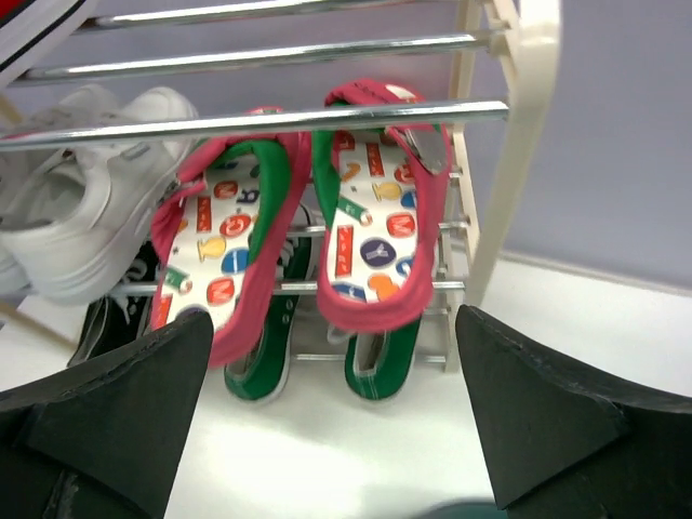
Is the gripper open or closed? The gripper is open, with a wide gap between its two fingers.
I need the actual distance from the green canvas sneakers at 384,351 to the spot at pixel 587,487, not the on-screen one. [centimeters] 34.4
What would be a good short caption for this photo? Colourful footwear on a rack
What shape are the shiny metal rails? They are long, straight, rounded bars.
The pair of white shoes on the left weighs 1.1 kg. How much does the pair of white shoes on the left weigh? The pair of white shoes weighs 1.1 kg.
